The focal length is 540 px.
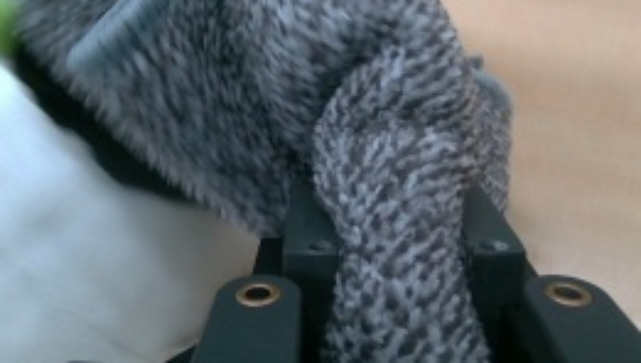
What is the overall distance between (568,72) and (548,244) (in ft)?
0.23

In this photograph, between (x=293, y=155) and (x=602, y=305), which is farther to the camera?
(x=293, y=155)

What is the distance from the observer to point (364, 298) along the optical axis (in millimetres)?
71

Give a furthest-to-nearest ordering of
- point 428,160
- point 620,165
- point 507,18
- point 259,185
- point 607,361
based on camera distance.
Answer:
point 507,18 > point 620,165 > point 259,185 > point 428,160 > point 607,361

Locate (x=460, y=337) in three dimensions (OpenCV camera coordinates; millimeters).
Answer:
(18, 20, 68)

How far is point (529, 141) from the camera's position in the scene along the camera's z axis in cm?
18.4

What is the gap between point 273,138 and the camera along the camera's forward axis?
97 millimetres

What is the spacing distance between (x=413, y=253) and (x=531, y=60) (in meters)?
0.16

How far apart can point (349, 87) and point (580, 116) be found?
0.13 metres

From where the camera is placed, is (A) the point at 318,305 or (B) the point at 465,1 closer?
(A) the point at 318,305

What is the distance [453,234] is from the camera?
0.07 meters

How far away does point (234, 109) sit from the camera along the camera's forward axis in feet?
0.31

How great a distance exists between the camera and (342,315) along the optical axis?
2.86 inches

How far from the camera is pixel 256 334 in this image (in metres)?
0.06

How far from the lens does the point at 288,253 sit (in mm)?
76

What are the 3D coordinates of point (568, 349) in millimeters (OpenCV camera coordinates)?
(28, 19, 60)

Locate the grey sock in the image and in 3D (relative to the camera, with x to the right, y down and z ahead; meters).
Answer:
(310, 69), at (-0.001, -0.018, 0.085)

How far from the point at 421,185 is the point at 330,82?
2.3cm
